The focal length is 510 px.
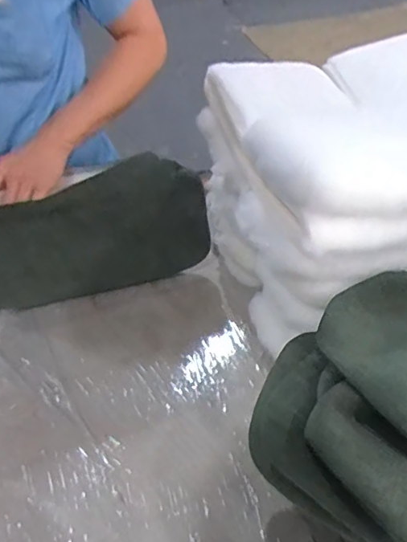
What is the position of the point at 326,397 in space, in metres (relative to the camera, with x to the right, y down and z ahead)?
(0.140, 0.145, 0.551)

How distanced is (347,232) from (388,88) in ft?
1.08

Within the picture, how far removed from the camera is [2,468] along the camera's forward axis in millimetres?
743

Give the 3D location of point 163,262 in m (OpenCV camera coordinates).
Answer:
(-0.075, -0.004, 1.018)

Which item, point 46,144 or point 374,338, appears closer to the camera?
point 374,338

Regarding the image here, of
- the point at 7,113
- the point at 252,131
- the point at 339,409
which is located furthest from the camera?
the point at 7,113

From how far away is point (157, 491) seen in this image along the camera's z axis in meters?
0.69

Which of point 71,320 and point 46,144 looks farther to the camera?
point 71,320

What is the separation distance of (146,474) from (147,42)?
0.70 meters

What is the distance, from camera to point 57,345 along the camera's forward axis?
36.47 inches

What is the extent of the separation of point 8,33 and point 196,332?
54.3 cm

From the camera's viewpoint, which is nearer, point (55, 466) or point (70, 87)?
point (55, 466)

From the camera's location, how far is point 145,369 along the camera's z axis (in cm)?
89.8

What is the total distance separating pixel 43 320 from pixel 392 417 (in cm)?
69.2

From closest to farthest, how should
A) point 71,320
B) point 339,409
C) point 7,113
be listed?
point 339,409
point 7,113
point 71,320

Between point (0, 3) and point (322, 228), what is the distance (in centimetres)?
54.5

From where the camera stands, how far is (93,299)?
101.7cm

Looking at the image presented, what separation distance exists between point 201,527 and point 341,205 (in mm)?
453

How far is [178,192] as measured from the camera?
0.94 m

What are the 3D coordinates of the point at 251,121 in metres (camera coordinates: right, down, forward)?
(0.070, -0.197, 0.781)

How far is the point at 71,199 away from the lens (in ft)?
2.87

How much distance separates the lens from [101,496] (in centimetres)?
69.3

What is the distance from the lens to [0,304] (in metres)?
0.99
